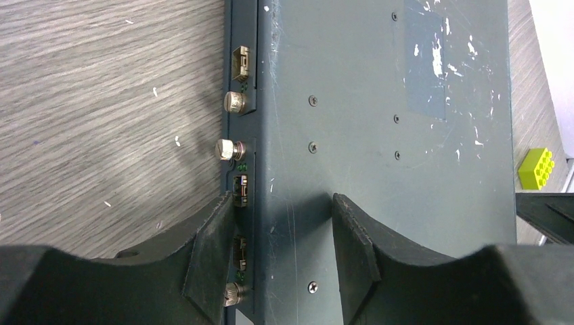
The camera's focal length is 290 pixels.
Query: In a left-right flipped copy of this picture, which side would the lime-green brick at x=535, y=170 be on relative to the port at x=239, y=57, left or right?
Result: left
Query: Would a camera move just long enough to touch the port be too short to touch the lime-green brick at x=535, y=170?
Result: yes
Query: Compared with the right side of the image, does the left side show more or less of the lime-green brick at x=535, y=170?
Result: less
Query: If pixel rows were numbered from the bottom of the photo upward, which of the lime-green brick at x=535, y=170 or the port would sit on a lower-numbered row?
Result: the lime-green brick
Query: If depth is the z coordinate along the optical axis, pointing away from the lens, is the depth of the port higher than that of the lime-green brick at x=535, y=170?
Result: no
